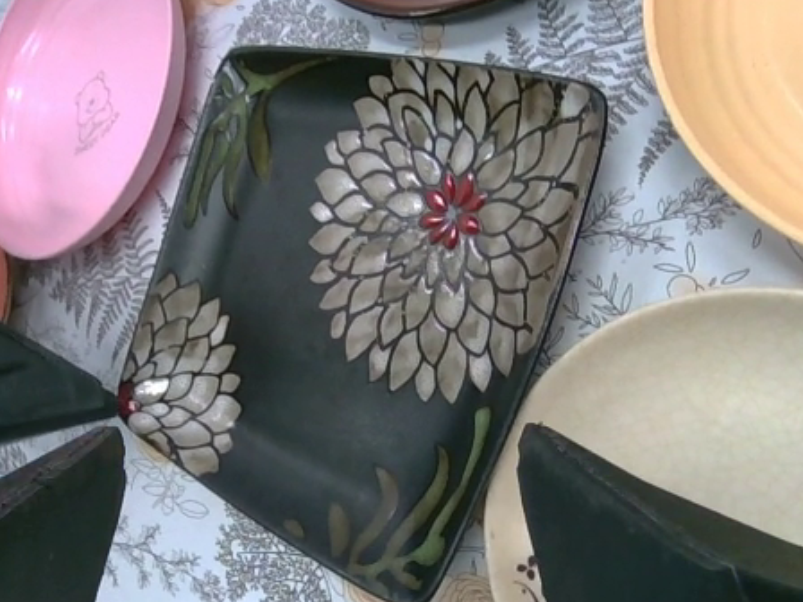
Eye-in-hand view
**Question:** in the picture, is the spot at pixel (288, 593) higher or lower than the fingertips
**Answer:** The spot at pixel (288, 593) is lower in the picture.

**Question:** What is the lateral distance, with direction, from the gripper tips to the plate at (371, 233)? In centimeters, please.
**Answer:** 1.9 centimeters to the right, roughly.

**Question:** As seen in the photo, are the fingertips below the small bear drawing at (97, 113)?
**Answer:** Yes.

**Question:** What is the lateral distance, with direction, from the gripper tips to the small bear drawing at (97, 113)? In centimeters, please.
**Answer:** 13.9 centimeters to the left, roughly.

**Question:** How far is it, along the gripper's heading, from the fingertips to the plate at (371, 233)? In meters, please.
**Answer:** 0.143 meters in the pointing direction.

